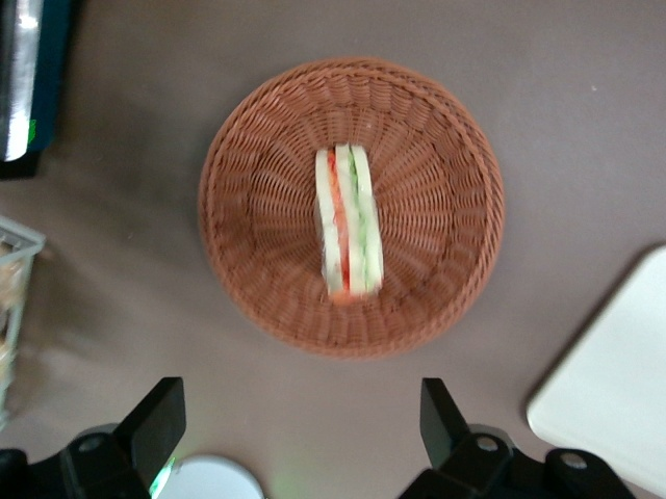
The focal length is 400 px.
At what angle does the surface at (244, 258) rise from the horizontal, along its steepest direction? 53 deg.
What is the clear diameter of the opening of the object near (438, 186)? 274 millimetres.
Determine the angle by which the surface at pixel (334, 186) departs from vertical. 48 deg.
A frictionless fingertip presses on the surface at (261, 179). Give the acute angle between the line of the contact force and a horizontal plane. 83 deg.
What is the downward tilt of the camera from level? 72 deg.
